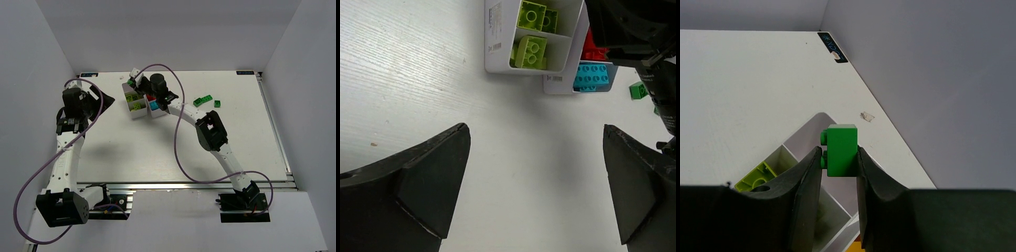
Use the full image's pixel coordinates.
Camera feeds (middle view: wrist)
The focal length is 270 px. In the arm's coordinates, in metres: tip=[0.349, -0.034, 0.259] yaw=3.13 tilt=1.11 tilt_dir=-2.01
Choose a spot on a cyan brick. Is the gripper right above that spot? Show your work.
Cyan brick: at (592, 75)
Going straight down, the gripper lands at: (420, 122)
Gap right in the picture ≈ 0.223 m
Gap up in the picture ≈ 0.073 m
Picture right, in the arm's axes = (cos(yaw), sin(yaw)) = (cos(3.13), sin(3.13)) = (-1.000, 0.012)
Picture up, in the arm's axes = (-sin(yaw), cos(yaw)) = (-0.012, -1.000)
Move = gap right × picture right + gap up × picture up = 0.223 × (-1.000, 0.012) + 0.073 × (-0.012, -1.000) = (-0.224, -0.070) m
Target = tip + move = (0.349, -0.034) + (-0.224, -0.070) = (0.125, -0.104) m
Length of the move = √((-0.224)² + (-0.070)²) = 0.235 m
Lined up (within 0.02 m)? 0.235 ≥ 0.02, so no
